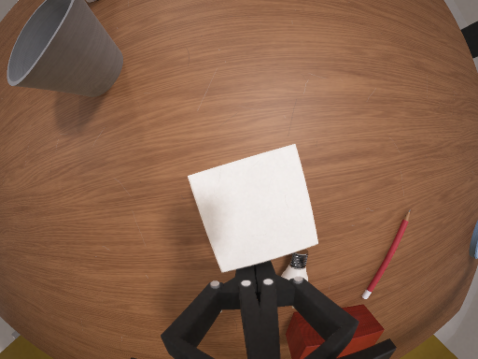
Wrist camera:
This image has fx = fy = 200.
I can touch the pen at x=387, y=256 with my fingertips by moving 5.8 inches right, 1.2 inches down and 1.0 inches forward.
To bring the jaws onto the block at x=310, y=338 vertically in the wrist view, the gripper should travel 3.3 inches down.
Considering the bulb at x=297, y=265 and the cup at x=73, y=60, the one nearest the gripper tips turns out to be the bulb.
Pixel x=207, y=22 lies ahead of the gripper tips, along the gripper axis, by 1.3 inches.
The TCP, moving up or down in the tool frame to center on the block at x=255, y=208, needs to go 1.7 inches up.
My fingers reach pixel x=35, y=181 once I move 10.6 inches left, 1.9 inches up and 1.0 inches forward.
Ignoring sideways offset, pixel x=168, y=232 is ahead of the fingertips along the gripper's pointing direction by 1.1 inches.
